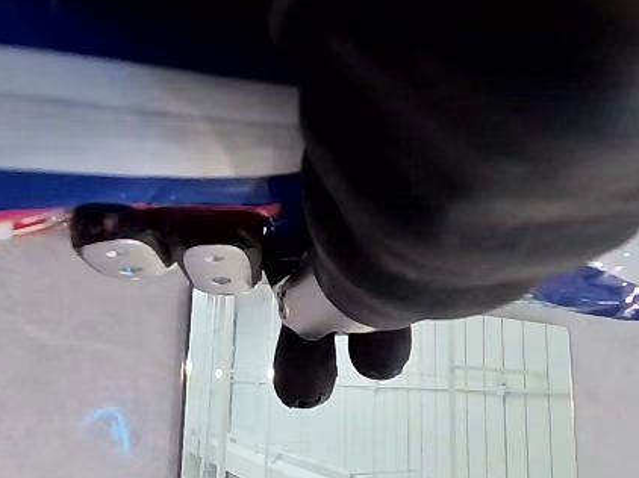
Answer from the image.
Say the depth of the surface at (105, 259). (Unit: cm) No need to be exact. 11
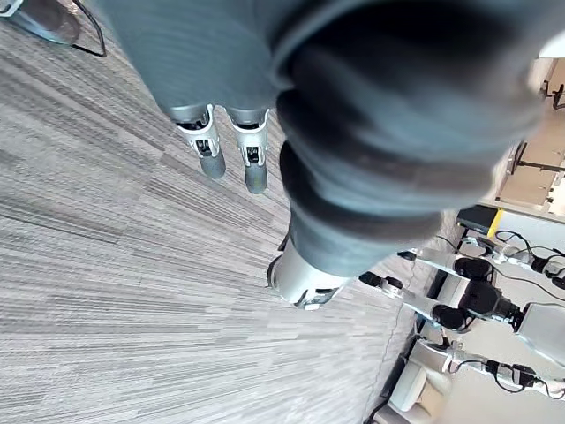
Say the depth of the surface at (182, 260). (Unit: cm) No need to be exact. 78
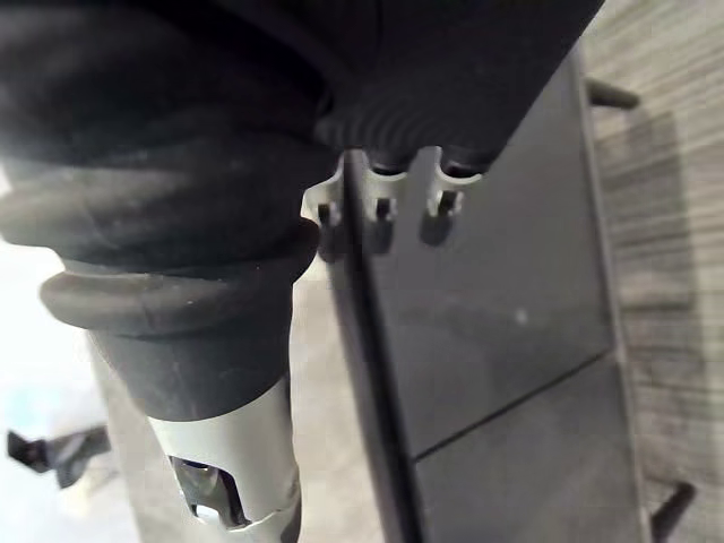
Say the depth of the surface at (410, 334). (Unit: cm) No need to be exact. 30
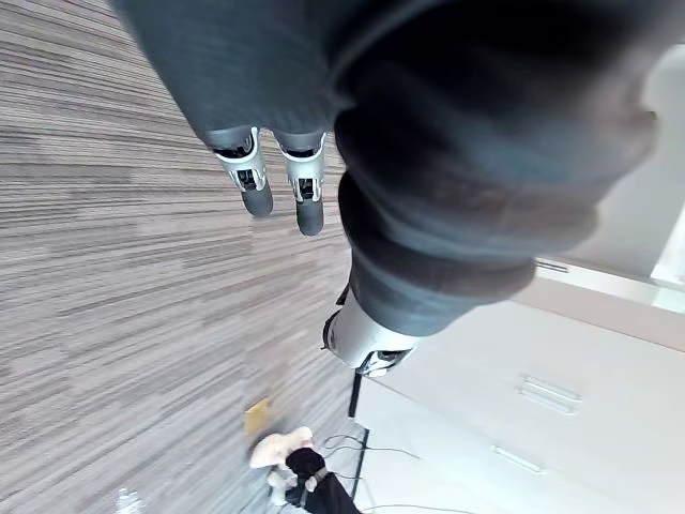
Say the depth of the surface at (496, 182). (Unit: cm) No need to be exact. 6
